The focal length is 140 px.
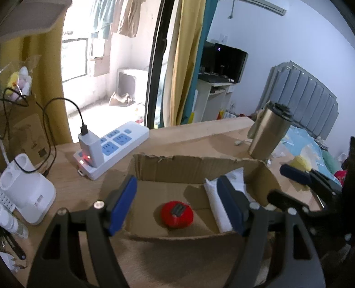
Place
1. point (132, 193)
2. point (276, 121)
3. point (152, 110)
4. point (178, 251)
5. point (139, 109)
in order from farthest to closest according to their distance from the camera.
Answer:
1. point (139, 109)
2. point (152, 110)
3. point (276, 121)
4. point (178, 251)
5. point (132, 193)

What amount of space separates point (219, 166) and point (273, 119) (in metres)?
0.192

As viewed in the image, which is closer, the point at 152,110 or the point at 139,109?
the point at 152,110

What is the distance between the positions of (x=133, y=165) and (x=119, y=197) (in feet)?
0.413

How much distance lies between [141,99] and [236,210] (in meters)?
2.212

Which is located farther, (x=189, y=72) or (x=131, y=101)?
(x=131, y=101)

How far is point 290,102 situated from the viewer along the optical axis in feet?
4.899

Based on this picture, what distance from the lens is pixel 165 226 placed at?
0.621 ft

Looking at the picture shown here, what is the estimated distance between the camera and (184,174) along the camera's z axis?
0.806 ft

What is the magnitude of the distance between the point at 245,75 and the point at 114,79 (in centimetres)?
203.9

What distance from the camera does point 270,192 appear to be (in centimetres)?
11.8

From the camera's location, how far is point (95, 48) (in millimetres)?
1427

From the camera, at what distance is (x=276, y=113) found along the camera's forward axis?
0.885ft

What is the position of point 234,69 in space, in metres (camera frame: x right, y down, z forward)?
(0.710, -0.941, 1.462)

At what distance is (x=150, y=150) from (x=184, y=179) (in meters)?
0.116

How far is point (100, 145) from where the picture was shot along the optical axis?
0.213 m

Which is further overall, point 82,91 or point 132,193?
point 82,91

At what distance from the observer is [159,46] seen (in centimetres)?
87.5

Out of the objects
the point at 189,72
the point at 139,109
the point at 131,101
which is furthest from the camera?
the point at 131,101

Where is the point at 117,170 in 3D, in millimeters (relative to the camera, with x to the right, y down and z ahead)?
(-123, 54, 262)

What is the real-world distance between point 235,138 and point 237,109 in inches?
71.76

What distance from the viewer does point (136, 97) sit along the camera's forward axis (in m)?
2.088

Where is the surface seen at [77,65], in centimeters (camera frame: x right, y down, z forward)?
(-144.5, -113.5, 138.6)
